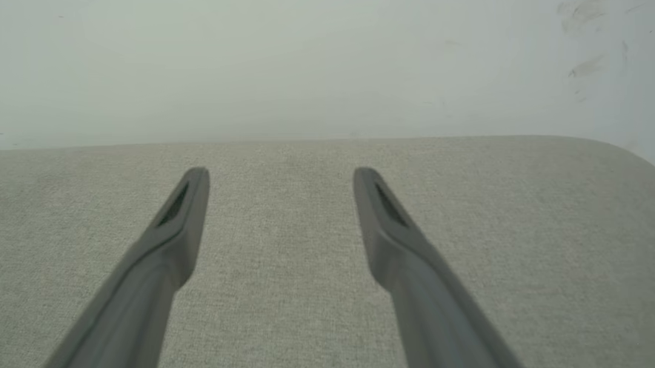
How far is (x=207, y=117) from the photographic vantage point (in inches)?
25.60

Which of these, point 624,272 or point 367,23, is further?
point 367,23

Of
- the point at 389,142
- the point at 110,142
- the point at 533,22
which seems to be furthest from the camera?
the point at 110,142

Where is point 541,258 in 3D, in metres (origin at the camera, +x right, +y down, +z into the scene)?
(0.159, 0.055, 0.297)

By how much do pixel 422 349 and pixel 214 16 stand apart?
599mm

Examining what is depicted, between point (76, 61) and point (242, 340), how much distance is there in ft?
2.075

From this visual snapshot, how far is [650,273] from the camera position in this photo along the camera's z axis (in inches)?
11.33

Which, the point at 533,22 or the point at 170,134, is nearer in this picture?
the point at 533,22

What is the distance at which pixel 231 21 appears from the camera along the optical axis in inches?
21.69

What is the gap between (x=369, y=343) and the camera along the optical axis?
0.775 feet

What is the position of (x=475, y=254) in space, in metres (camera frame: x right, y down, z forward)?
(0.111, 0.053, 0.297)

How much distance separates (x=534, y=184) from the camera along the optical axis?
376 millimetres

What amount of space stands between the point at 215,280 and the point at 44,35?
0.619 metres

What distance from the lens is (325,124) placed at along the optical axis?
2.138ft

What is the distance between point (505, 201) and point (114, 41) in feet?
2.075

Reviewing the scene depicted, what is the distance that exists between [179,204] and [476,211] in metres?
0.299

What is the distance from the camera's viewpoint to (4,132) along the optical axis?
2.245 ft

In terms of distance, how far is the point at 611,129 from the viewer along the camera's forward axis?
64.5 centimetres

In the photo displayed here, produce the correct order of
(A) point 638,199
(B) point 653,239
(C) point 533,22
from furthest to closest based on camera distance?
1. (C) point 533,22
2. (A) point 638,199
3. (B) point 653,239

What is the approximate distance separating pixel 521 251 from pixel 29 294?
388 millimetres

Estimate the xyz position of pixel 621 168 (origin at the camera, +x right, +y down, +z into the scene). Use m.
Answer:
(0.305, -0.017, 0.410)

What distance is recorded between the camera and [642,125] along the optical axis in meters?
0.640

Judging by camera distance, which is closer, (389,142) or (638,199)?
(638,199)
